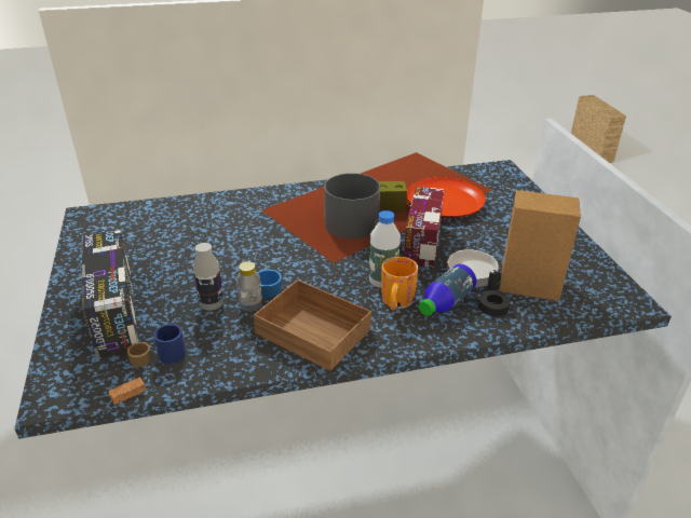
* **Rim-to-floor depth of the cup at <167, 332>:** 49 mm
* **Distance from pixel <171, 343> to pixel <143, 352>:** 79 mm
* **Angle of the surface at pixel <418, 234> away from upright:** 0 degrees
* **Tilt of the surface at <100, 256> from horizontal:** 0 degrees
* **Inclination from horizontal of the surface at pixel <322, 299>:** 90 degrees
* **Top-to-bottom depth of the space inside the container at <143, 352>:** 21 mm
